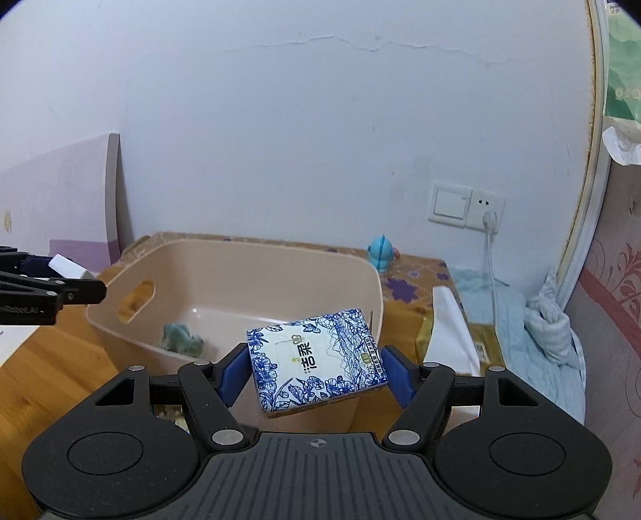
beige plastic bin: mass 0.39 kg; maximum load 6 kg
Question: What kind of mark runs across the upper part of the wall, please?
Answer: A thin crack

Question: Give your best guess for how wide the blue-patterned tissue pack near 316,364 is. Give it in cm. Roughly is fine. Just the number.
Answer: 6

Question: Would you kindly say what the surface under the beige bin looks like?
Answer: A wooden tabletop, partly covered by a patterned cloth

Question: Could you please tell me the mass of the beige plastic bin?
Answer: 0.39 kg

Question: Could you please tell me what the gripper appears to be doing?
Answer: Holding a small pack over a bin

